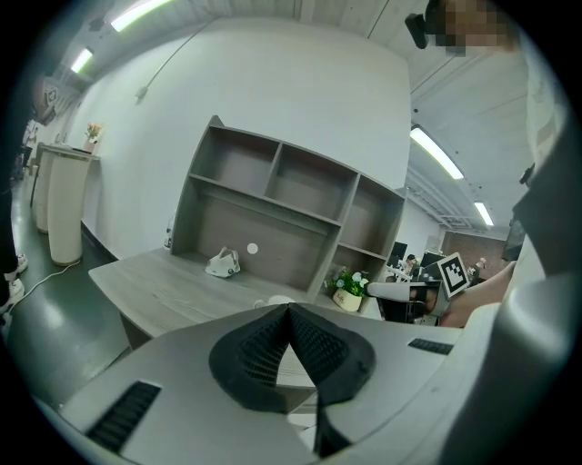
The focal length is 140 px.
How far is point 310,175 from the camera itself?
0.593m

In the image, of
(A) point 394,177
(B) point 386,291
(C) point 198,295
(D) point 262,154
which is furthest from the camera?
(A) point 394,177

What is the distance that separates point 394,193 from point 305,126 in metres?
0.522

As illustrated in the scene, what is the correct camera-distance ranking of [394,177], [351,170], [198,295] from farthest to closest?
[394,177] → [351,170] → [198,295]

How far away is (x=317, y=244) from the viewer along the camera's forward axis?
2.070 feet

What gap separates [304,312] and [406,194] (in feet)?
2.251

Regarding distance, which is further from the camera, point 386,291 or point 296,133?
point 296,133

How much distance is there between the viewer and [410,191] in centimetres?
323.9

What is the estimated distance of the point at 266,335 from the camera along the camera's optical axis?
0.069 metres

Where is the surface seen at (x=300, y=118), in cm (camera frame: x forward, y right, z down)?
(56.7, 4.1, -57.0)

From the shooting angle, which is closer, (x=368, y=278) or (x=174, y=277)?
(x=174, y=277)

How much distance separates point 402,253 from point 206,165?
370.8cm

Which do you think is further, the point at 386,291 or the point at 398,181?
the point at 398,181

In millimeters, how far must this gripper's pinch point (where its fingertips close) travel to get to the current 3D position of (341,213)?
474

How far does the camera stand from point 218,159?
22.01 inches

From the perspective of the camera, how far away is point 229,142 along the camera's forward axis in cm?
53.2

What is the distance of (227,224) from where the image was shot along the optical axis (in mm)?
596

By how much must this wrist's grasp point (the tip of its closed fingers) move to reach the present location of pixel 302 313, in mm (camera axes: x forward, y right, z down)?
(-24, -1, 3)

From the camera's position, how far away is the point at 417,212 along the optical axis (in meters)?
3.648

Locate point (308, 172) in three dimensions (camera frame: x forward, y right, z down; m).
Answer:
(0.590, 0.074, -0.275)

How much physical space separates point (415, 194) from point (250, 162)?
4847 millimetres

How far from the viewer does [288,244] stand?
62.4 centimetres

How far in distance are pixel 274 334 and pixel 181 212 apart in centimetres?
60.5

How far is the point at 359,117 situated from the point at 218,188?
826 mm

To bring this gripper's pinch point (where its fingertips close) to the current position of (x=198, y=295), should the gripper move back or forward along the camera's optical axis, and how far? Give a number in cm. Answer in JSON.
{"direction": "forward", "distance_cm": 23.4}

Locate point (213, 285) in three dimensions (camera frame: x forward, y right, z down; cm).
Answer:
(41.9, -27.4, 18.6)

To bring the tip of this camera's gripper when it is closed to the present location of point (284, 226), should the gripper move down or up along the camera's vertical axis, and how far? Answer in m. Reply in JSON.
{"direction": "up", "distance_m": 0.079}
